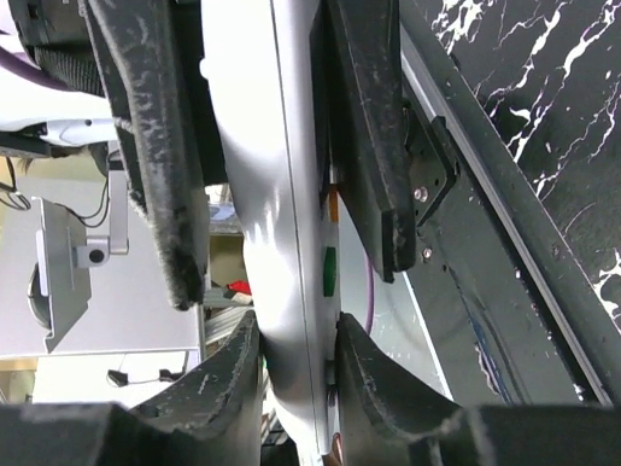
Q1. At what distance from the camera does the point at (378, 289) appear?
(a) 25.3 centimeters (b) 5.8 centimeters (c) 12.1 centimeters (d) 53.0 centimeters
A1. d

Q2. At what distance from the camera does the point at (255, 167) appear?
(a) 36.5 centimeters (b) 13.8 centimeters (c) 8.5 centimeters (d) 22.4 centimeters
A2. c

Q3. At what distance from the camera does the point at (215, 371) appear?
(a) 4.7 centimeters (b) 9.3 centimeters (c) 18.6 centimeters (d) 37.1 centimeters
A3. b

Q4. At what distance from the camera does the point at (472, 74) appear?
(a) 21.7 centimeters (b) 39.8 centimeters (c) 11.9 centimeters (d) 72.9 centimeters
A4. b

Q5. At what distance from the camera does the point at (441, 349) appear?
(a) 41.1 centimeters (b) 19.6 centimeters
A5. a

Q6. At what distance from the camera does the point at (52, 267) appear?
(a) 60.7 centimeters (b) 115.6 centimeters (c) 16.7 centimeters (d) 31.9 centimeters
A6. a

